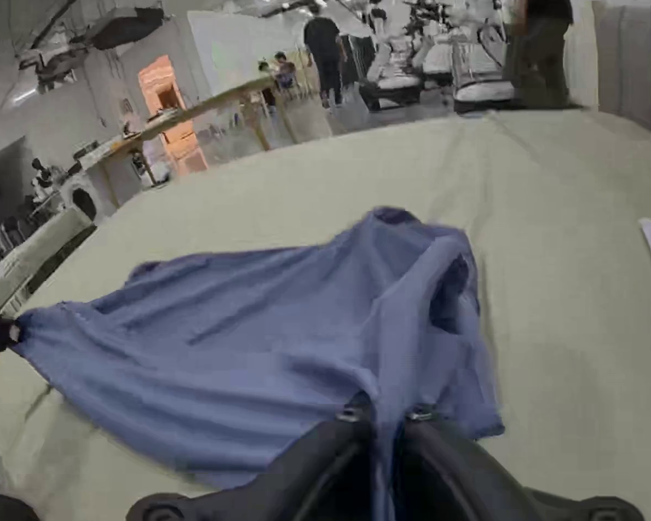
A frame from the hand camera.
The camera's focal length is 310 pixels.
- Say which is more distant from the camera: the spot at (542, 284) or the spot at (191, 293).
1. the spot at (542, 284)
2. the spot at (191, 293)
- 2
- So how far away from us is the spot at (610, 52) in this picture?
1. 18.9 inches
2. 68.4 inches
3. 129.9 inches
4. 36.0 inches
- 1
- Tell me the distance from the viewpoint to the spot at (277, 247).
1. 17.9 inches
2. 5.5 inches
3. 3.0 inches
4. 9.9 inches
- 1
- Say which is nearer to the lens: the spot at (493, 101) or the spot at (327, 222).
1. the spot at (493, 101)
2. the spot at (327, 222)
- 2
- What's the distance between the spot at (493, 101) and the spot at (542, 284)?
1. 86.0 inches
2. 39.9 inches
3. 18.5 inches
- 1
